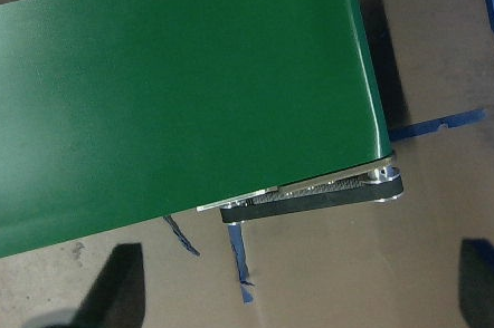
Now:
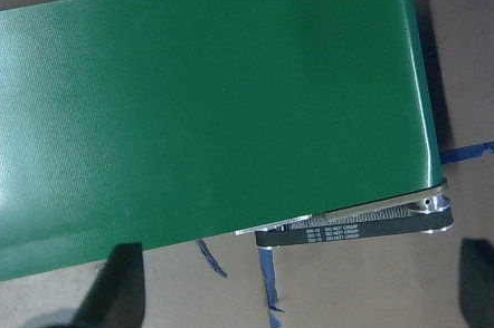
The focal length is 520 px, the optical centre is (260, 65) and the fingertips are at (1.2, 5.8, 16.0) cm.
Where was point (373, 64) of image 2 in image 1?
[321, 46]
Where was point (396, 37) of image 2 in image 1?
[340, 20]
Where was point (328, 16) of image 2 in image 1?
[275, 3]
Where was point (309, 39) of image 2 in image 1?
[260, 25]
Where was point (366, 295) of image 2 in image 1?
[333, 266]
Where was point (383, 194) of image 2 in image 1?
[337, 167]
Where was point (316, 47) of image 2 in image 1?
[267, 32]
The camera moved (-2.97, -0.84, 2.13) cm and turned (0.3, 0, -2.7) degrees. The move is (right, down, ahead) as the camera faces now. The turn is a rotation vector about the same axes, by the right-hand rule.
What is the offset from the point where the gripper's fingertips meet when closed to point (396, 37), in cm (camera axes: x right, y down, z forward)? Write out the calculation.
Same point in image 1: (340, 20)
Lens distortion: small
Corrected for the turn = (340, 20) rotated by (-0.3, 0, 2.7) degrees = (342, 27)
Shift in x = 342 − 396 = -54 px
Pixels from centre = 342 − 260 = 82 px
Depth = (focal length × move right − pixels from centre × move ahead) / shift = (520 × (-2.97) − 82 × 2.13) / (-54) = (-1544.4 − 174.66) / (-54) = -1719.06 / (-54) = 31.8 cm
Right of the camera = (x − centre x) × depth / focal length = (396 − 260) × 31.8 / 520 = 8.3 cm
Down from the camera = (y − centre y) × depth / focal length = (37 − 65) × 31.8 / 520 = -1.7 cm
From the fingertips = (right, down, depth) − fingertips = (8.3, -1.7, 31.8) − (1.2, 5.8, 16.0) = (7.1, -7.5, 15.8) cm
Would closing now pinch that exact spot? no
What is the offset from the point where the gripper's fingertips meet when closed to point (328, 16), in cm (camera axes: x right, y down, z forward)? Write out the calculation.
Same point in image 1: (275, 3)
Lens distortion: small
Corrected for the turn = (275, 3) rotated by (-0.3, 0, 2.7) degrees = (278, 7)
Shift in x = 278 − 328 = -50 px
Pixels from centre = 278 − 260 = 18 px
Depth = (focal length × move right − pixels from centre × move ahead) / shift = (520 × (-2.97) − 18 × 2.13) / (-50) = (-1544.4 − 38.34) / (-50) = -1582.74 / (-50) = 31.7 cm
Right of the camera = (x − centre x) × depth / focal length = (328 − 260) × 31.7 / 520 = 4.1 cm
Down from the camera = (y − centre y) × depth / focal length = (16 − 65) × 31.7 / 520 = -3.0 cm
From the fingertips = (right, down, depth) − fingertips = (4.1, -3.0, 31.7) − (1.2, 5.8, 16.0) = (2.9, -8.8, 15.7) cm
Would closing now pinch that exact spot? no
